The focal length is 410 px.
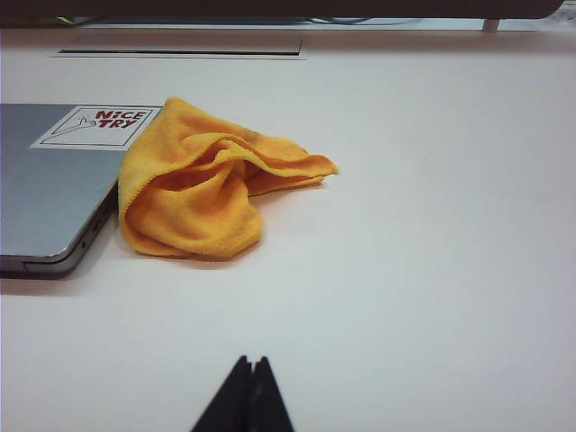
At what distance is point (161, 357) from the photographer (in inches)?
8.83

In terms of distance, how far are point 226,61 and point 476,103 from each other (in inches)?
13.37

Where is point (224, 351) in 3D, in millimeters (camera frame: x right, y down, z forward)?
(-38, 76, 227)

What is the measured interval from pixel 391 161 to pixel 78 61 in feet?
1.608

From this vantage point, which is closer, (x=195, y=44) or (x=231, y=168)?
(x=231, y=168)

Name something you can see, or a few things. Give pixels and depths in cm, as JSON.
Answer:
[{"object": "white red-printed sticker", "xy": [100, 123], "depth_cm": 39.8}, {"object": "rag", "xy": [198, 185], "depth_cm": 29.0}, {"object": "laptop", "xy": [45, 193], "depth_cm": 30.9}]

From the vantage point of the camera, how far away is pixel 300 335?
23.4 cm

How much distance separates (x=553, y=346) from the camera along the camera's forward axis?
0.226m

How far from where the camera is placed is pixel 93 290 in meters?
0.262

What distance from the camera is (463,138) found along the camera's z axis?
40.7 cm

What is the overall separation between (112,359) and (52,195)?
15.0cm

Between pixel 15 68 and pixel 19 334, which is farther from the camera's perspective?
pixel 15 68

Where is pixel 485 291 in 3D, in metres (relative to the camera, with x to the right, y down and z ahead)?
(0.121, 0.048, 0.258)

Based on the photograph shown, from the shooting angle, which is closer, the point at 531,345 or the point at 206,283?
the point at 531,345

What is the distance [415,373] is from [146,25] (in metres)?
0.739

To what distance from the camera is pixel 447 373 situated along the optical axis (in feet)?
0.706

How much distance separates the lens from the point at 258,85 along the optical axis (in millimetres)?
517

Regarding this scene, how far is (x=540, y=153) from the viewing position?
38.2 cm
